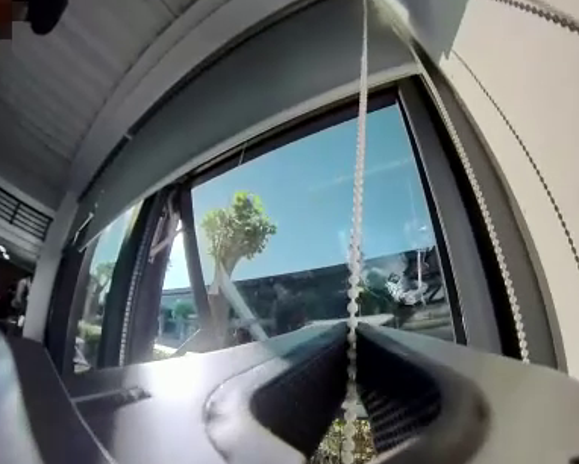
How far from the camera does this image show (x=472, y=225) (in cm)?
19.4

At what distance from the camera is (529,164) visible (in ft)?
0.352

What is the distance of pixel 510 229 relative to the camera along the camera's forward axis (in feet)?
0.492

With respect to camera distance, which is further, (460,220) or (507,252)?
(460,220)

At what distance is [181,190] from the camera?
878mm

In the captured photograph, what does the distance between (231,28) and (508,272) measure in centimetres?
144.7

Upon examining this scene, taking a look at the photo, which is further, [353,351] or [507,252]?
[507,252]

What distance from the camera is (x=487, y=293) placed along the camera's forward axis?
0.166m

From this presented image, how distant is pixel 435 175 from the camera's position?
24.1cm

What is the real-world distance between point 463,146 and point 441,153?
0.038 metres

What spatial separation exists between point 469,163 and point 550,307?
17.2cm

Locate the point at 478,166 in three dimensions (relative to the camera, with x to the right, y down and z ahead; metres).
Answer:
(0.203, -0.071, 0.187)

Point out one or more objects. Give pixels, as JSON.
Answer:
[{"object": "leafy tree", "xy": [241, 228]}]

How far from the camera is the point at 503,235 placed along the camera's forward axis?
153mm

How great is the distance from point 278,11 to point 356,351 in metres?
1.312

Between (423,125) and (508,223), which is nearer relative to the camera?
(508,223)

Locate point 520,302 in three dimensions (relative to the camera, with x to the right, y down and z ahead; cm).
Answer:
(19.0, 6.8, 12.9)

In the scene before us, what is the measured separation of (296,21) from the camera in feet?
2.513
